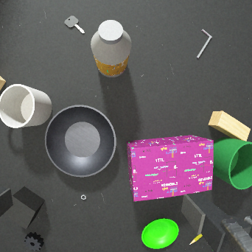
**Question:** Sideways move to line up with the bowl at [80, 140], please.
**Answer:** left by 5.1 cm

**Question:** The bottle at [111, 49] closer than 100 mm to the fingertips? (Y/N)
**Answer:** N

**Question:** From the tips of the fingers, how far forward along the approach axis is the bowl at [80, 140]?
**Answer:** roughly 25.7 cm

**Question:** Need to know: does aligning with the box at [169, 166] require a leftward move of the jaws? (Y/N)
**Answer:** N

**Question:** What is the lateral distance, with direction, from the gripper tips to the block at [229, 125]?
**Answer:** right by 24.1 cm

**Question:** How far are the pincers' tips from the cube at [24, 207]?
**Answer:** roughly 28.8 cm

